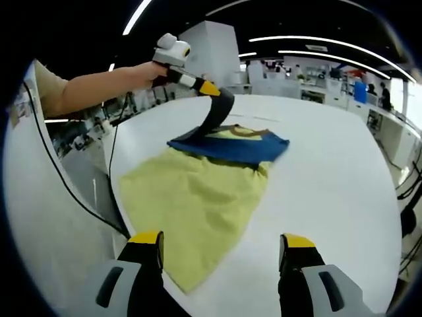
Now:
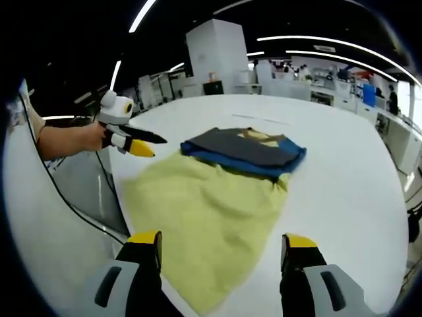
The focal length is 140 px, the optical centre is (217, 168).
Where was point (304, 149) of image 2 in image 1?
[287, 141]
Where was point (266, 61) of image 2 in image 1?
[258, 62]
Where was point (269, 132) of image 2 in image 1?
[255, 128]
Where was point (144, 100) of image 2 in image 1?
[137, 103]
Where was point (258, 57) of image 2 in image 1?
[250, 58]
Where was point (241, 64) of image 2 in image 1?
[232, 65]
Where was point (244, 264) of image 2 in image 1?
[227, 243]
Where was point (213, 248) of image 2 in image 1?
[197, 229]
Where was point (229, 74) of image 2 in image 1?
[221, 75]
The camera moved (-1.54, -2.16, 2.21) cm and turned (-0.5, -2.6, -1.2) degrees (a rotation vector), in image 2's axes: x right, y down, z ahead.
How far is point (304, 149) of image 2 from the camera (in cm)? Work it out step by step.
Same point in image 1: (287, 141)
Lens distortion: too large to triangulate
Depth by eye ≈ 29.1 cm
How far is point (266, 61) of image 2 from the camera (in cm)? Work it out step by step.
Same point in image 1: (258, 62)
Lens distortion: too large to triangulate
Depth by eye ≈ 183.1 cm
